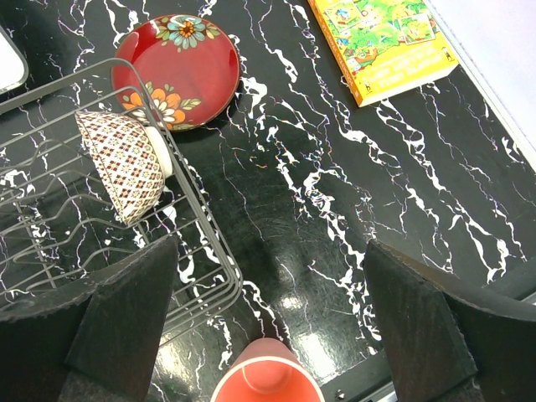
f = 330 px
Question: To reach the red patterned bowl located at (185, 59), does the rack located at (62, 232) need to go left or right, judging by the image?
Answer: right

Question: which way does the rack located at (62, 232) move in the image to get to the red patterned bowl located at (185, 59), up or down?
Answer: up

